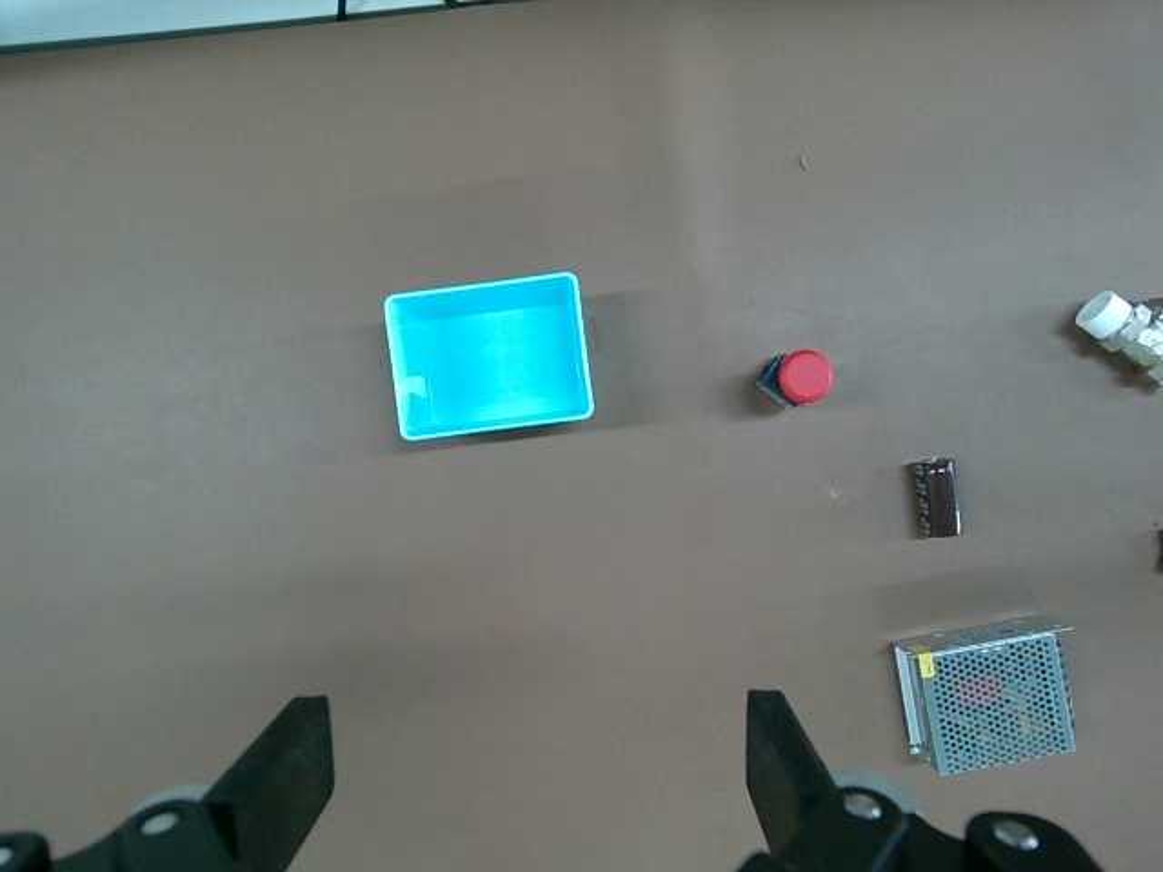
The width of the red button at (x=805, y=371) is 4 centimetres.
